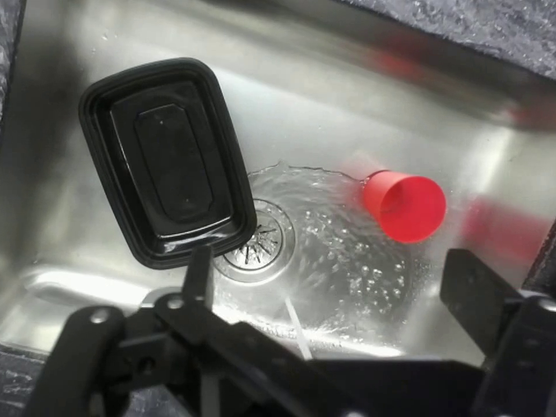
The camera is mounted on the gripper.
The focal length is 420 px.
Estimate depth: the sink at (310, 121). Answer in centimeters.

Around 51.2 cm

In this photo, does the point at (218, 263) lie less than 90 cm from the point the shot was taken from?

Yep

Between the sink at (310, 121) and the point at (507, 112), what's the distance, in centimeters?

Around 22.9 cm

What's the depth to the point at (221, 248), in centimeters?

Around 48.7 cm

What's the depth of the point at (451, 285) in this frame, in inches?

Around 6.3 in

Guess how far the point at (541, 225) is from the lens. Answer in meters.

Around 0.471 m

